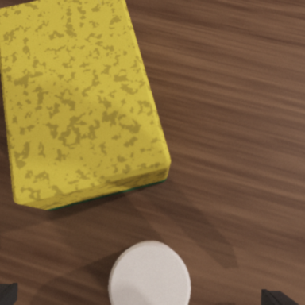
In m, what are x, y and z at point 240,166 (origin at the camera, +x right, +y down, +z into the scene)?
(0.049, 0.008, 0.148)

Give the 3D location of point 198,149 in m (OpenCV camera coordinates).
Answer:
(0.026, -0.002, 0.151)

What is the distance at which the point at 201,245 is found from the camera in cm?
13.6

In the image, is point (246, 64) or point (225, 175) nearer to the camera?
point (225, 175)

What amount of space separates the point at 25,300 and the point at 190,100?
0.138m

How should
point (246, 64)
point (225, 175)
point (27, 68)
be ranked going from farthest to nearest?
point (246, 64) > point (225, 175) > point (27, 68)

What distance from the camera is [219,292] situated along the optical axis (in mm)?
130

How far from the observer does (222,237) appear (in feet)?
0.449

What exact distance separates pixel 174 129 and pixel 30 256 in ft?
0.336

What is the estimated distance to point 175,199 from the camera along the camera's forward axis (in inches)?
5.61

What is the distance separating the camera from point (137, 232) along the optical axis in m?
0.138

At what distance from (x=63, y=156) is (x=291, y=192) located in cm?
11.9

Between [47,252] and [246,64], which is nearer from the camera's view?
[47,252]

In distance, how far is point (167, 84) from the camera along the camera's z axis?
163 millimetres

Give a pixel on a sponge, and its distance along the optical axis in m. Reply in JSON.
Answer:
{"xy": [76, 103], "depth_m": 0.119}

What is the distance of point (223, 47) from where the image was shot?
0.171 metres

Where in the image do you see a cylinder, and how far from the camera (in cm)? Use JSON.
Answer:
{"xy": [149, 277], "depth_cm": 10.4}

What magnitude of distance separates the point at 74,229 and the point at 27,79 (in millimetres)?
78

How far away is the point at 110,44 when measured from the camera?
5.02 inches
